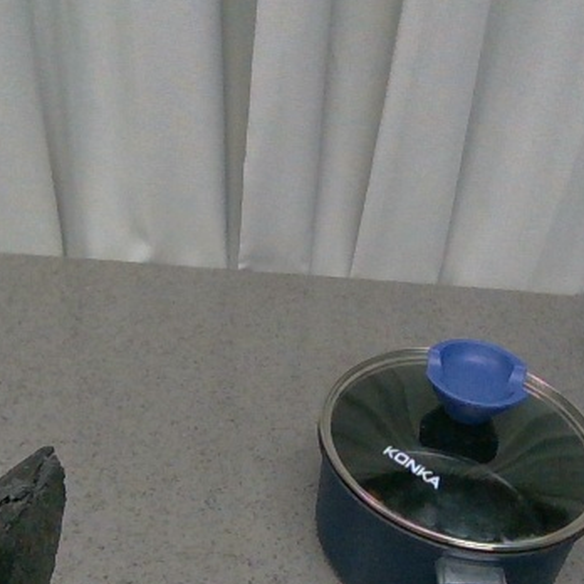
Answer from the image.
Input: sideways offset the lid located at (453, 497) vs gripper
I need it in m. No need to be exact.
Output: Right by 0.08 metres.
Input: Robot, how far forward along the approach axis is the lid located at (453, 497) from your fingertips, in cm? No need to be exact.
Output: Roughly 19 centimetres.
